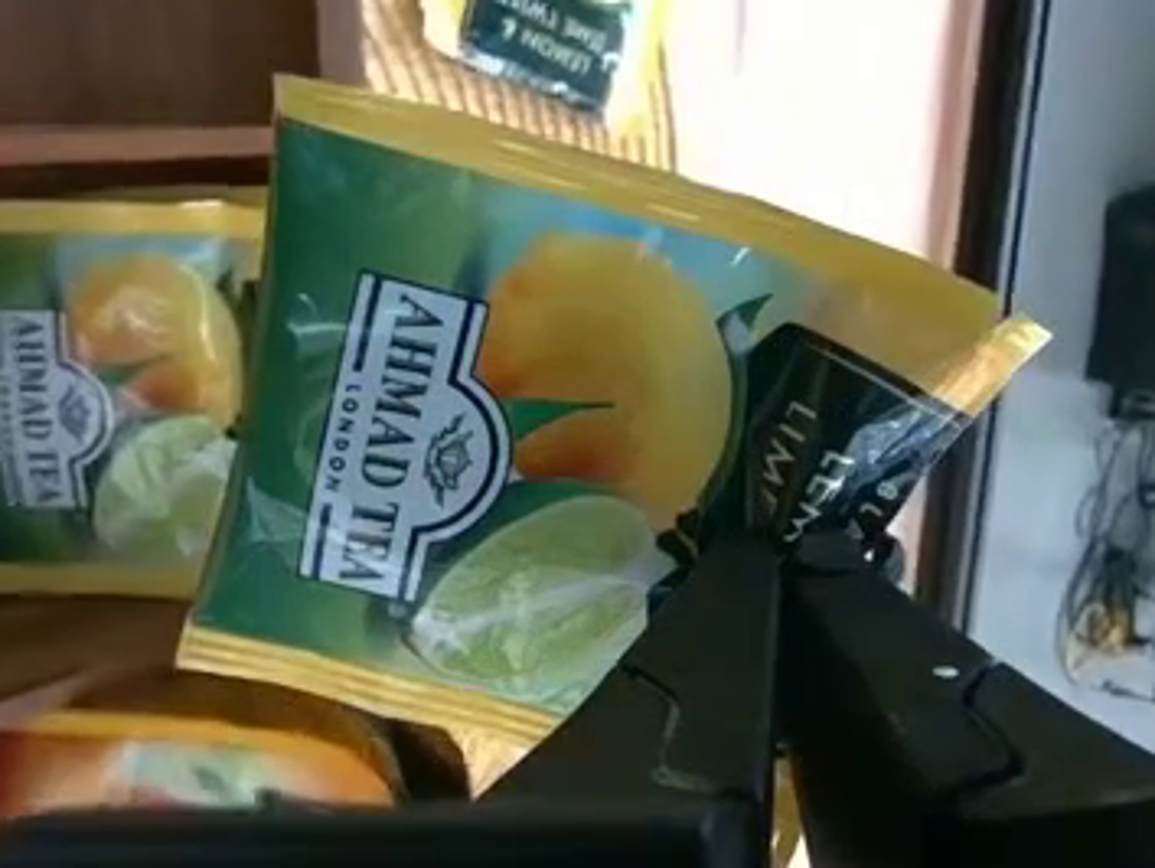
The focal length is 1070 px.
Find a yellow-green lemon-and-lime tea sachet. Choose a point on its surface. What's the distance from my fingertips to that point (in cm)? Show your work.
Where the fingertips would meet: pixel (795, 583), depth ≈ 10.9 cm
Yellow-green lemon-and-lime tea sachet: pixel (592, 367), depth ≈ 10.1 cm
Ahead = object depth - fingertip depth = 10.1 - 10.9 = -0.8 cm
Right of the fingertips ≈ -2.0 cm
Down from the fingertips ≈ -2.2 cm
Distance = √(ahead² + right² + down²) = √((-0.8)² + (-2.0)² + (-2.2)²) = 3.1 cm
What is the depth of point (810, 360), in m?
0.101
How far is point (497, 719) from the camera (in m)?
0.112
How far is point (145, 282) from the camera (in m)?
0.153
